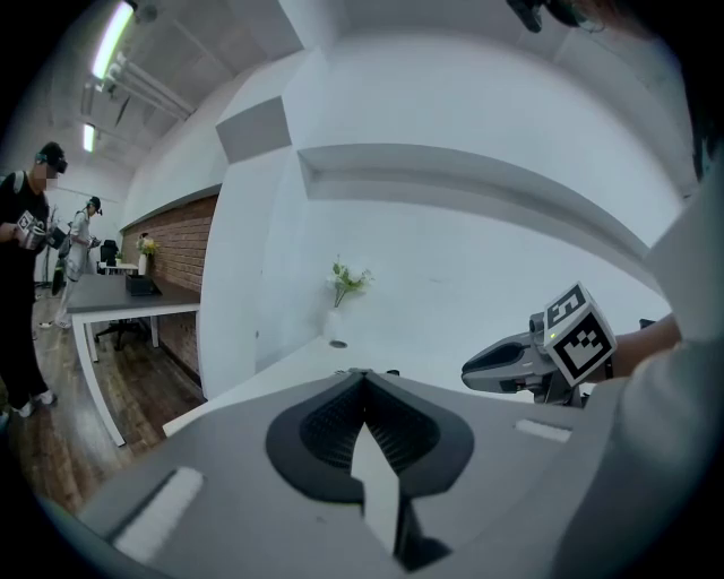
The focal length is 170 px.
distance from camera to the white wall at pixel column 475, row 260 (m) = 0.567
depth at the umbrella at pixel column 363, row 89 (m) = No umbrella in this image.
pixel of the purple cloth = Not in this picture.
